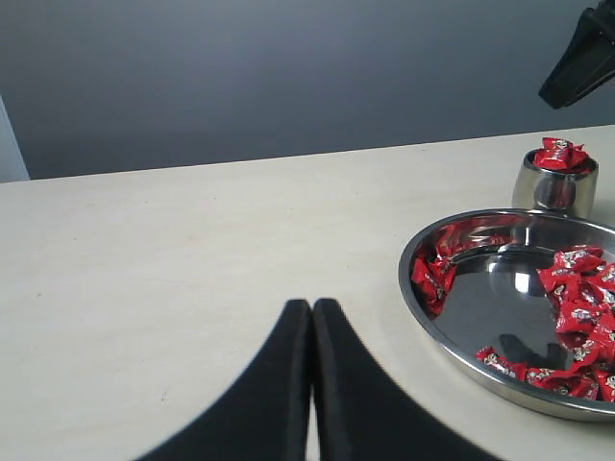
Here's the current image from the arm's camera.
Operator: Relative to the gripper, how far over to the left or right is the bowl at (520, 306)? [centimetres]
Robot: The side offset from the fingertips to the bowl at (520, 306) works out to 18.8 cm right.
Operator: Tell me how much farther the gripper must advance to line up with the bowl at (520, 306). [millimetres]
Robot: The approach-axis offset between the TCP and the bowl at (520, 306) is 263 mm.
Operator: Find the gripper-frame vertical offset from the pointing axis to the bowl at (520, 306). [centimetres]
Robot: The gripper's vertical error to the bowl at (520, 306), expressed in its own frame, is 15.7 cm down.
